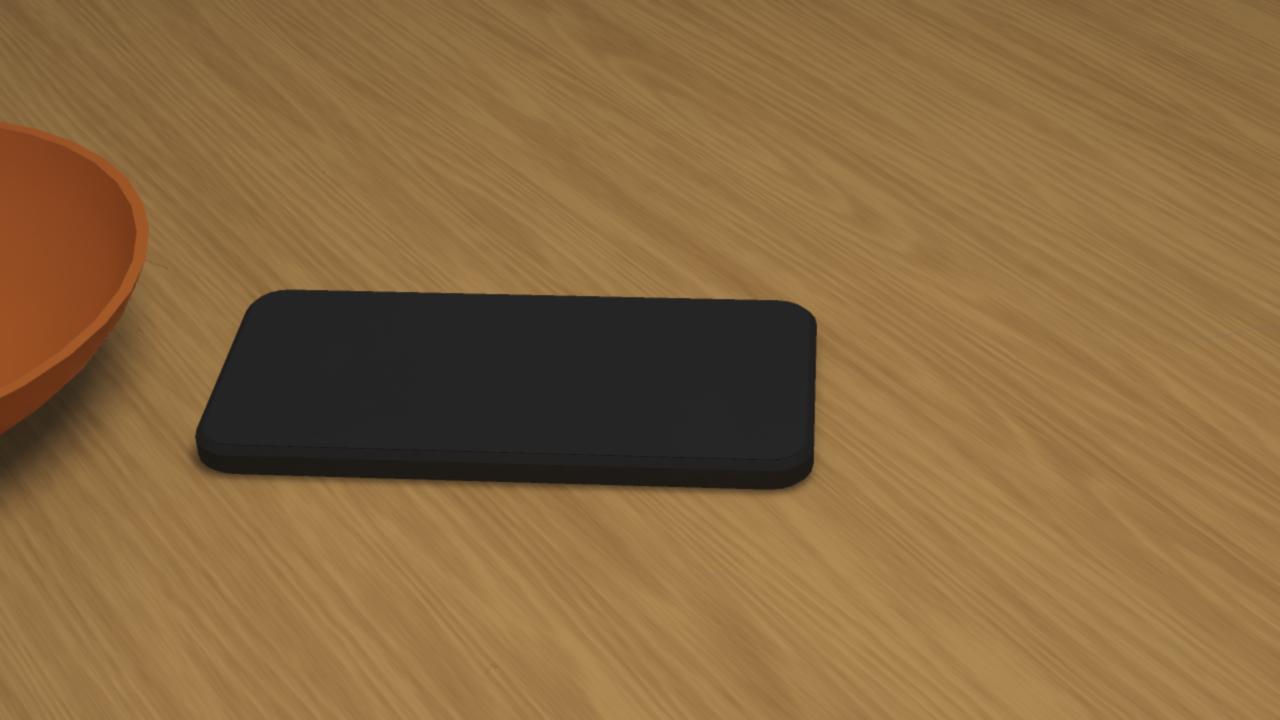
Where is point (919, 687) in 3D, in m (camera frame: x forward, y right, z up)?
(0.431, 0.056, -0.066)

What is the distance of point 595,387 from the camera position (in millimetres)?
506

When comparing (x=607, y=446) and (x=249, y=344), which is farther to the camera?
(x=249, y=344)

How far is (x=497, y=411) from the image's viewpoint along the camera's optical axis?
0.499 metres

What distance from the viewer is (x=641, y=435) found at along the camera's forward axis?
0.490m

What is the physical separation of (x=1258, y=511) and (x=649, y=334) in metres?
0.149

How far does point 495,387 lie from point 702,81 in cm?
17.9

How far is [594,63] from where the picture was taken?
66.2cm

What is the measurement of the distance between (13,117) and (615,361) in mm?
235

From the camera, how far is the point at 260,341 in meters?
0.525

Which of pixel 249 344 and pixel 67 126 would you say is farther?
pixel 67 126

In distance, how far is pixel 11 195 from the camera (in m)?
0.563

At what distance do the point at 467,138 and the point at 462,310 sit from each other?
0.105 meters

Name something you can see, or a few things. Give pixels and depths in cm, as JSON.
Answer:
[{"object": "phone", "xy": [517, 389], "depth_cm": 50.6}]

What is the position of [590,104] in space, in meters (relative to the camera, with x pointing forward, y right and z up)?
(0.640, -0.015, 0.076)

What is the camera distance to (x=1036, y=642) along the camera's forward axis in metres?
0.441

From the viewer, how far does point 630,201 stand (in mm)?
593

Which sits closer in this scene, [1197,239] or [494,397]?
[494,397]
